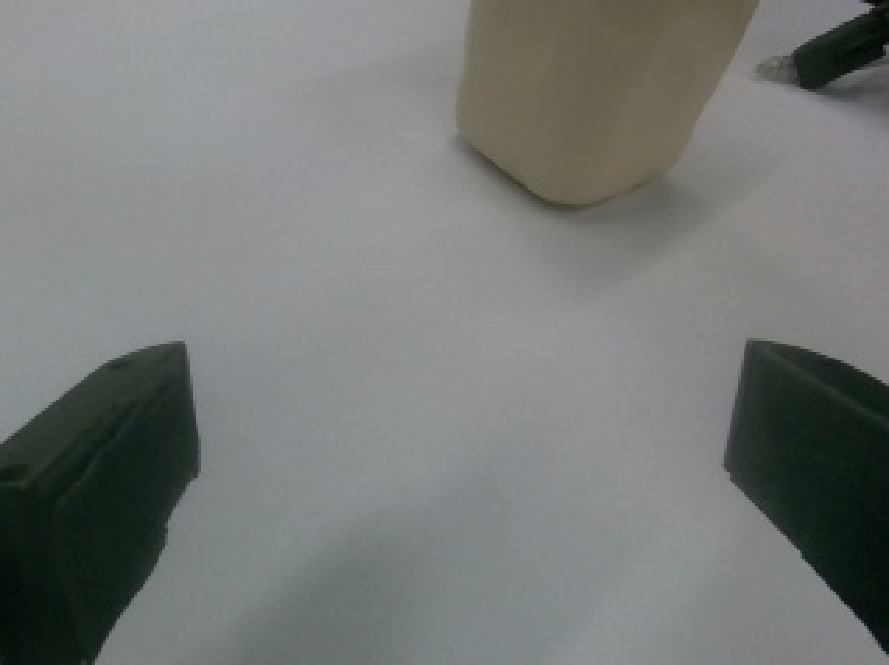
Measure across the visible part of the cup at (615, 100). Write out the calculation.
True size: about 9.8 cm
Endpoints: (457, 100), (708, 100)
Size in pixels = 708 - 457 = 251 px
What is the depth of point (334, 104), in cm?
28.8
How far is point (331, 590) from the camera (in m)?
0.14
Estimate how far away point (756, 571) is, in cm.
15.2
